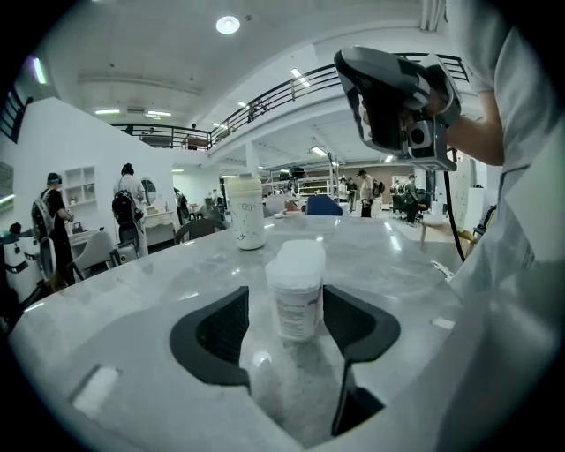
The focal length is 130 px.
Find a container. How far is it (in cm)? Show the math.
Pixel: (244, 189)
Opposite edges: (242, 175), (251, 249)
Apparent span = sqrt((251 - 242)^2 + (249 - 175)^2) = 75 px
Actual span: about 18.4 cm
Distance = focal length * actual span / apparent span = 130 * 18.4 / 75 = 31.9 cm
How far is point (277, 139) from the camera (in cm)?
352.9
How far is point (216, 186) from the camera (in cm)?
560.0
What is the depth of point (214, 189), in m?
5.528
